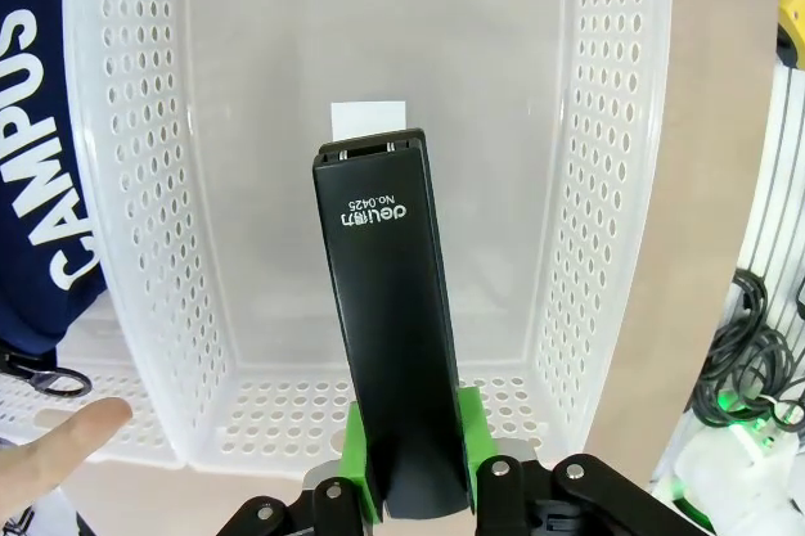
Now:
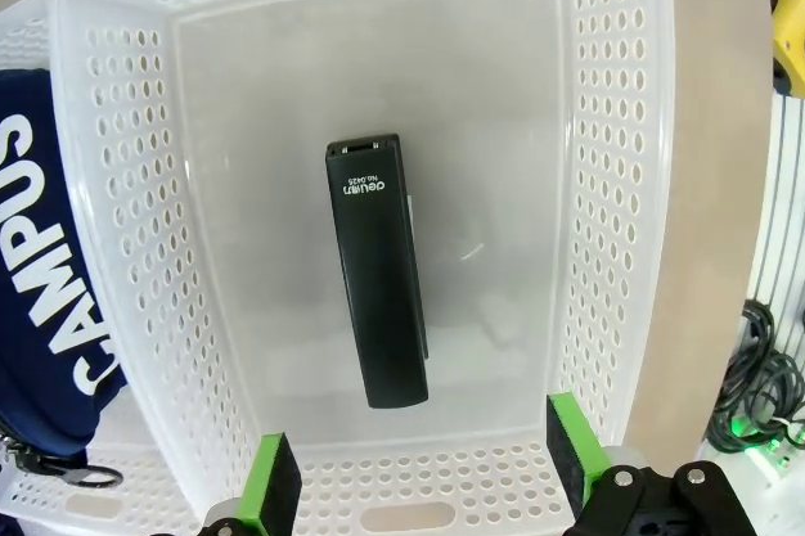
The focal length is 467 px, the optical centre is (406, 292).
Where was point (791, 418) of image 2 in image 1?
[778, 397]
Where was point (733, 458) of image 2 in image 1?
[717, 432]
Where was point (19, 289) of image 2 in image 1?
[6, 179]
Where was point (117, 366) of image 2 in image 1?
[96, 266]
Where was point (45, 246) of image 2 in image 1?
[36, 138]
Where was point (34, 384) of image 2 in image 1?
[9, 275]
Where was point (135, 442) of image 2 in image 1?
[111, 358]
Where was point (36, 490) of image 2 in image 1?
[7, 405]
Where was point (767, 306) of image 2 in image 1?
[761, 278]
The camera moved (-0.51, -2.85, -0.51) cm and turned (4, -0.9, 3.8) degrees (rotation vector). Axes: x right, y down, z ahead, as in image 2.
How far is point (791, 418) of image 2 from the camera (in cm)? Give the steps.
In image 1: (778, 397)
Lens distortion: too large to triangulate
Depth ≈ 43.3 cm
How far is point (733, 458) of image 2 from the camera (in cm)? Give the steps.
In image 1: (717, 432)
Lens distortion: too large to triangulate
Depth ≈ 48.1 cm
